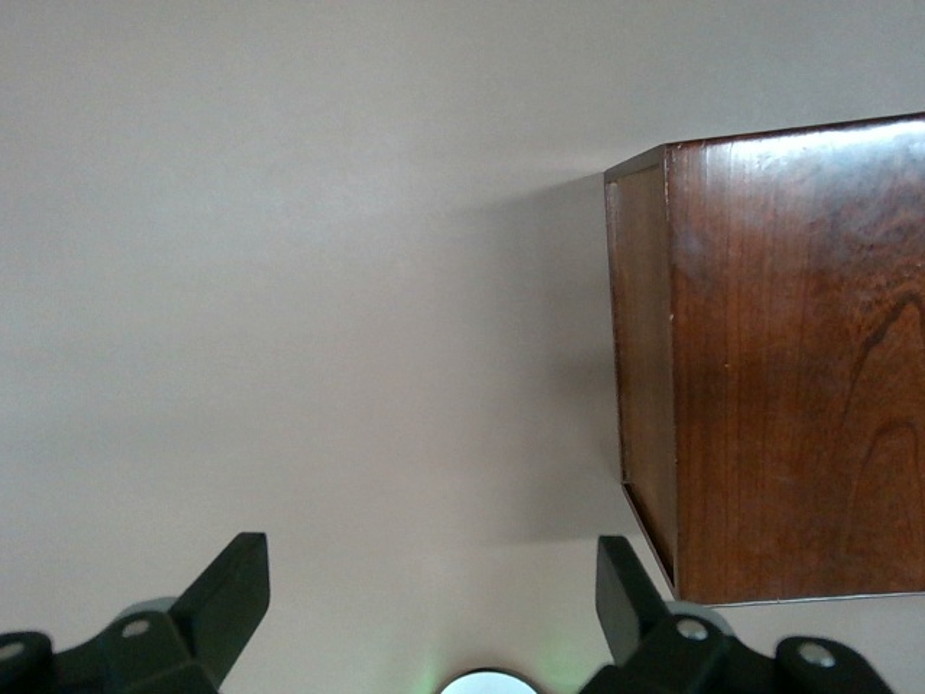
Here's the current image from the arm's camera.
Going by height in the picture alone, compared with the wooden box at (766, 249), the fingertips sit lower.
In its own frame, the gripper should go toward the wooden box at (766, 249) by 20.7 centimetres to the right and 11.3 centimetres up.
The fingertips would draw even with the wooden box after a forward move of 21.4 centimetres.
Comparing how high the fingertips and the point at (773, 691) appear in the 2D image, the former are higher.
